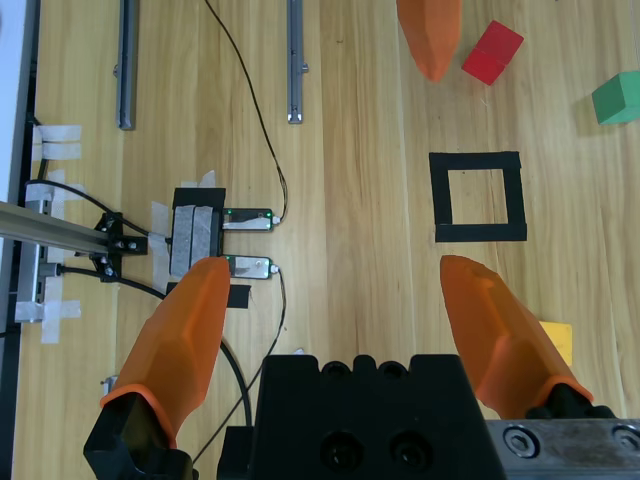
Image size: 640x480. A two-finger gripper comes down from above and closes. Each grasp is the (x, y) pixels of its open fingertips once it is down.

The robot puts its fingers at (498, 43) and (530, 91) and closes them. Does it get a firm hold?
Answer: No

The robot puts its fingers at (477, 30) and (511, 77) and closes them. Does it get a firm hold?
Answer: Yes

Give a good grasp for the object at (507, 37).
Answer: [[464, 45], [510, 73]]

